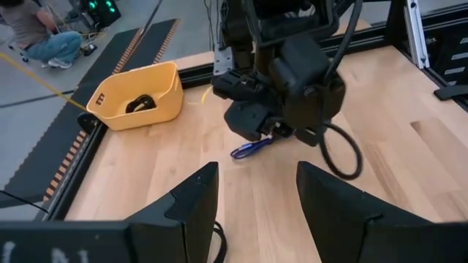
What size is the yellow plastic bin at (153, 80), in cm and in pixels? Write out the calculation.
Physical size ≈ 21.5 cm
Edges: (87, 108), (181, 88)
Size in pixels = sqrt((181 - 87)^2 + (108 - 88)^2) = 96 px
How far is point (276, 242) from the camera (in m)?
0.320
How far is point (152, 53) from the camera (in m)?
2.869
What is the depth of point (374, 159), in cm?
37.1
